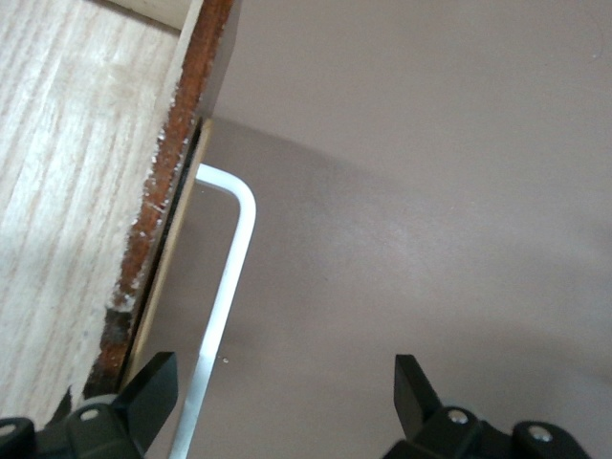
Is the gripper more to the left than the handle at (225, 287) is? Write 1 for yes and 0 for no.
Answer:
0
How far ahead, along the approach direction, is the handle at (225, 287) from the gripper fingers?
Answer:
The handle at (225, 287) lies ahead of the gripper tips, along the gripper axis, by 0.138 m.
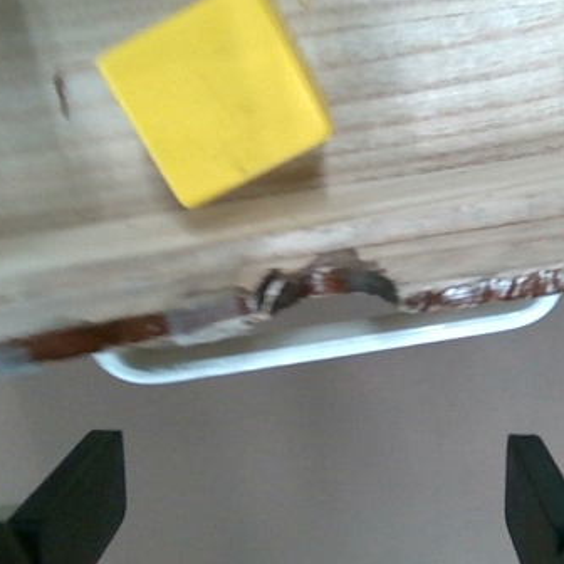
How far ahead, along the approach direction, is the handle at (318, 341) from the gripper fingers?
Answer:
The handle at (318, 341) lies ahead of the gripper tips, along the gripper axis, by 0.068 m.
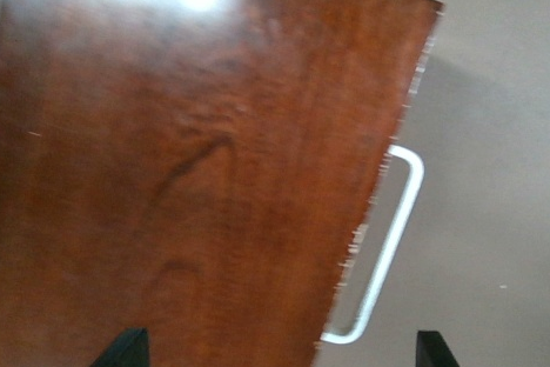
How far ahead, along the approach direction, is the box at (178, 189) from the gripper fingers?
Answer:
The box lies ahead of the gripper tips, along the gripper axis, by 0.133 m.
